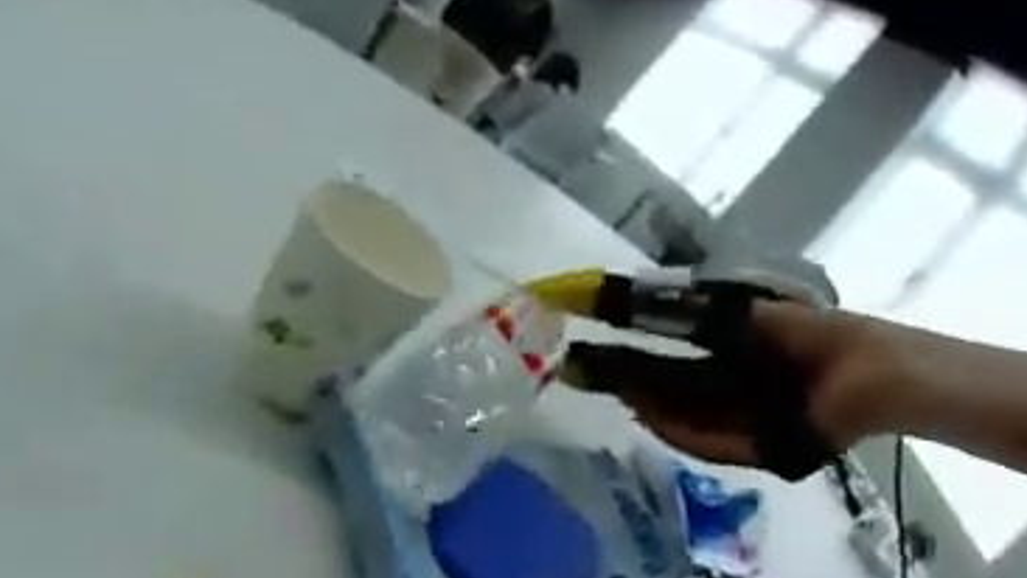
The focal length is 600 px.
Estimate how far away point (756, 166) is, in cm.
300.5
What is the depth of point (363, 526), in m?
0.204
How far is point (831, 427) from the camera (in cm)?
23.5
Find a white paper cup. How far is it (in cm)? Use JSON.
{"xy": [360, 273], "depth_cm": 19.5}
